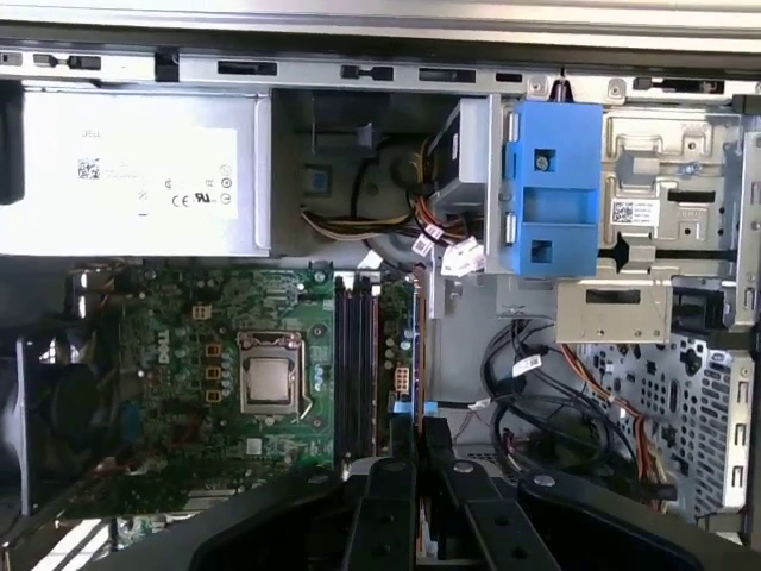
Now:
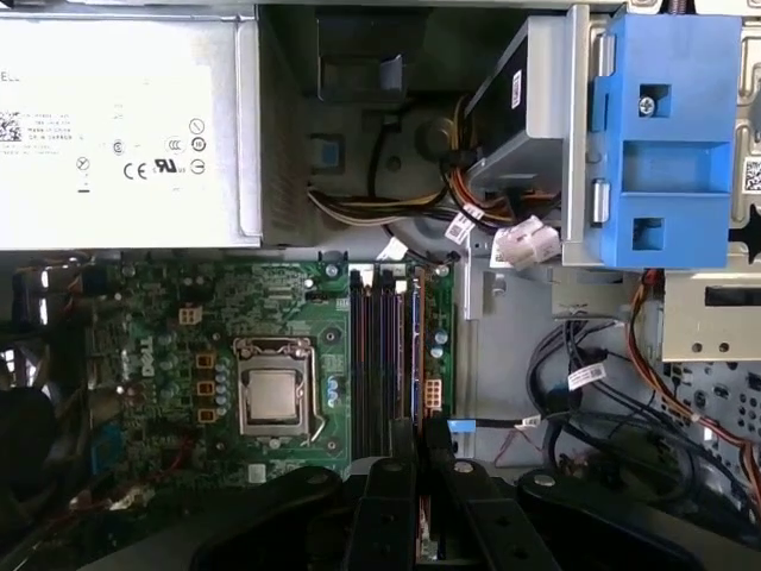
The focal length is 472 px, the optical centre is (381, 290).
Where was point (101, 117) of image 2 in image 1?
[157, 162]
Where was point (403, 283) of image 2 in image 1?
[378, 288]
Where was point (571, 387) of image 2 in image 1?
[514, 374]
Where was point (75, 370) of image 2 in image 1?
[110, 354]
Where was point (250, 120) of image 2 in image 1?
[264, 167]
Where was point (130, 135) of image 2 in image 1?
[177, 175]
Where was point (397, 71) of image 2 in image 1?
[369, 134]
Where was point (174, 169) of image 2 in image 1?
[208, 200]
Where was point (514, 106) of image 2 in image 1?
[453, 158]
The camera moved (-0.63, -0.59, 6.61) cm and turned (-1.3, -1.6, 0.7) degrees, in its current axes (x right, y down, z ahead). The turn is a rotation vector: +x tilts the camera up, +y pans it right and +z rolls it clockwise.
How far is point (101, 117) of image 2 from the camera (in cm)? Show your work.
Same point in image 1: (157, 162)
Lens distortion: small
Without the rotation = (157, 162) rotated by (1.3, 1.6, -0.7) degrees = (170, 155)
Disparity in x = 170 - 101 = 69 px
Pixels from centre = 170 - 381 = -211 px
Depth = (focal length * move right - pixels from centre * move ahead) / disparity = (472 * (-0.63) - (-211) * 6.61) / 69 = (-297.36 - (-1394.71)) / 69 = 1097.35 / 69 = 15.9 cm
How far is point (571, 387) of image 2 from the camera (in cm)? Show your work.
Same point in image 1: (514, 374)
Lens distortion: small
Without the rotation = (514, 374) rotated by (1.3, 1.6, -0.7) degrees = (529, 362)
Disparity in x = 529 - 571 = -42 px
Pixels from centre = 529 - 381 = 148 px
Depth = (focal length * move right - pixels from centre * move ahead) / disparity = (472 * (-0.63) - 148 * 6.61) / (-42) = (-297.36 - 978.28) / (-42) = -1275.64 / (-42) = 30.4 cm
